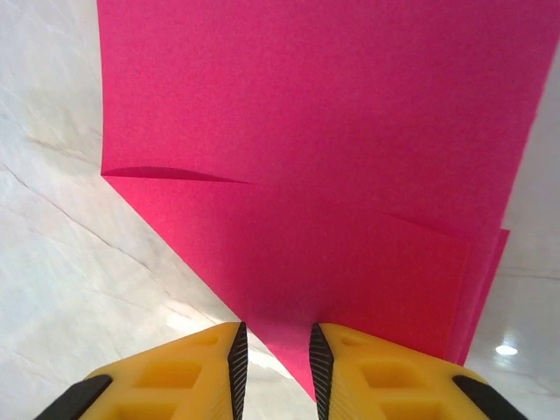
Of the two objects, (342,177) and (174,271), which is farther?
(174,271)

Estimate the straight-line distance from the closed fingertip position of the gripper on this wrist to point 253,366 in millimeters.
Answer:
19

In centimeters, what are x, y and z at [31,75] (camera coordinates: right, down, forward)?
(-7.0, -3.9, 9.8)

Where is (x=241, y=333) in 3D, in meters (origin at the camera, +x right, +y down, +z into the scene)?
(-0.009, 0.031, 0.087)

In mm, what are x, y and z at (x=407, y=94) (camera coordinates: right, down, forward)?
(26, -23, 67)

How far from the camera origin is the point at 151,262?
105mm

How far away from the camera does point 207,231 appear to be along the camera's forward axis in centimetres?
9.2

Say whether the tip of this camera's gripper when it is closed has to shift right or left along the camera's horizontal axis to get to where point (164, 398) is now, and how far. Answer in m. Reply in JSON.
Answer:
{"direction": "left", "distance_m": 0.021}

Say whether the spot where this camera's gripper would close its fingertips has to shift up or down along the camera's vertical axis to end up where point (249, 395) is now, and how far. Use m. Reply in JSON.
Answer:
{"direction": "down", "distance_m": 0.024}

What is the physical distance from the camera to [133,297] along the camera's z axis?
11.3 centimetres

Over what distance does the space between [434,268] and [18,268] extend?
144 millimetres

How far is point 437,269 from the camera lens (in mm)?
75

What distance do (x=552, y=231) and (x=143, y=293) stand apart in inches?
4.30

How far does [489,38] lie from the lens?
6.0cm

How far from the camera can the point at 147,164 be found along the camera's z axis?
9.2 cm

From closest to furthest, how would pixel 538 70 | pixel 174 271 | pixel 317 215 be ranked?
1. pixel 538 70
2. pixel 317 215
3. pixel 174 271

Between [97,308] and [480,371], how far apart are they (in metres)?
0.12

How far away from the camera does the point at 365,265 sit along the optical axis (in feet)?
0.26

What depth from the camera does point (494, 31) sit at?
6.0cm

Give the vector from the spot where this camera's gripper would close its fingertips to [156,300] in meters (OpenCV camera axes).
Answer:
(-0.040, -0.006, 0.017)

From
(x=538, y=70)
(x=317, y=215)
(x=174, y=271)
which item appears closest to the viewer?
(x=538, y=70)

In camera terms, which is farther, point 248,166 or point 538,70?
point 248,166

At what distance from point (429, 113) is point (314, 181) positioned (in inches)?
1.06

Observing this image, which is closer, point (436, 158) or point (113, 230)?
point (436, 158)

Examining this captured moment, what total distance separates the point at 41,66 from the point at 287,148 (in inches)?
2.98

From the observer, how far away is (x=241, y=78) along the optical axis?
0.08m

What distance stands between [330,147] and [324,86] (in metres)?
0.01
